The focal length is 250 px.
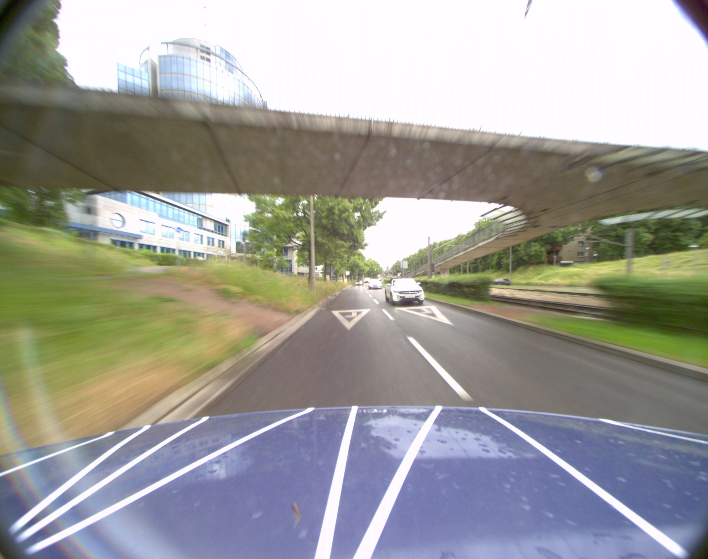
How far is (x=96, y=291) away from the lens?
172 inches

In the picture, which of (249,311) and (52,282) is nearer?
(52,282)

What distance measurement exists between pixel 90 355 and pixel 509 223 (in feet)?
60.6

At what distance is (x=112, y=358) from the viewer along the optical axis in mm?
3491

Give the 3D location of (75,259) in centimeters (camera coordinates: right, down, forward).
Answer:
(-1098, -88, 975)

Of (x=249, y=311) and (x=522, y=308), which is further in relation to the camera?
(x=522, y=308)

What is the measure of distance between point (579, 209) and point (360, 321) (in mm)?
14324

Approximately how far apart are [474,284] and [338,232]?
10.6 m

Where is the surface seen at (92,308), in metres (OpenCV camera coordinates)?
(-4.33, 0.43, 4.10)

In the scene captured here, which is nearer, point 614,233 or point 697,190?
point 697,190

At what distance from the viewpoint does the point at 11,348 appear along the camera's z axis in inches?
125

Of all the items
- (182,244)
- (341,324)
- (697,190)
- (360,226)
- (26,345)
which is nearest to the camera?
(26,345)

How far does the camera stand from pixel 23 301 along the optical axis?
12.7ft

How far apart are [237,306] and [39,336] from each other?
16.7 ft

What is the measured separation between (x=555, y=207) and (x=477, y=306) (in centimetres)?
748

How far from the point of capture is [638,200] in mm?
12475

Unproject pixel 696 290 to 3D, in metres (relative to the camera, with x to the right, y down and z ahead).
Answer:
(6.88, 0.16, 5.02)

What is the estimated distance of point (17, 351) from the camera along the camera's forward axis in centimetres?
313

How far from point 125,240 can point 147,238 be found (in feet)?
11.6

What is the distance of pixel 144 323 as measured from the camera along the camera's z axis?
170 inches

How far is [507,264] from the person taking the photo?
5931 cm

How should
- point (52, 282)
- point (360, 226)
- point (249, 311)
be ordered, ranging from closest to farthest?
point (52, 282), point (249, 311), point (360, 226)

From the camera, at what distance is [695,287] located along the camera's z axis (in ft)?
16.7
